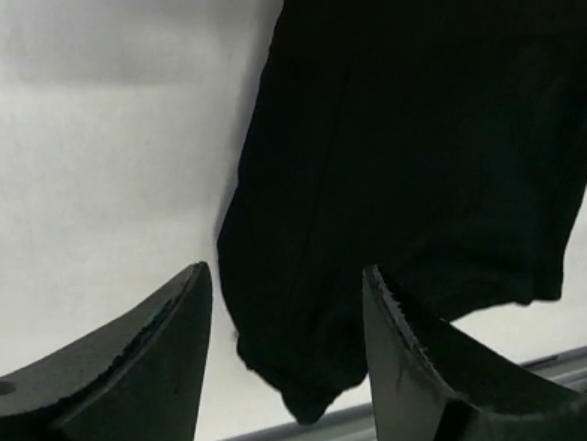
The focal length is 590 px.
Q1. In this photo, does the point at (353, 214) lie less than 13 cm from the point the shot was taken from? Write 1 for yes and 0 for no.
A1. 0

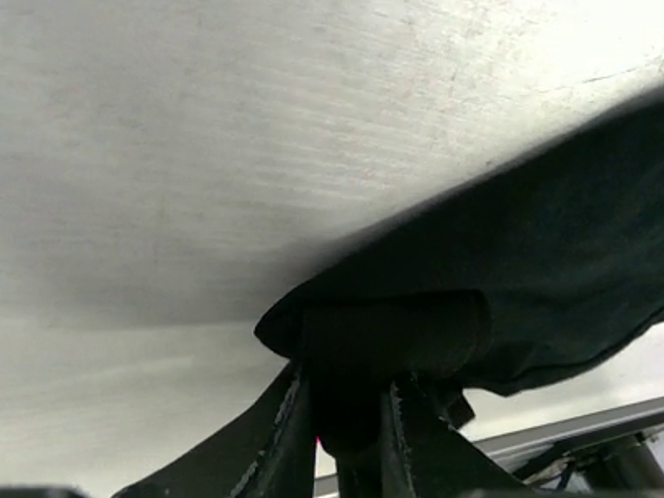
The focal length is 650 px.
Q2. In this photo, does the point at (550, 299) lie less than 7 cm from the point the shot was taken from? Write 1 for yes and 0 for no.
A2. 0

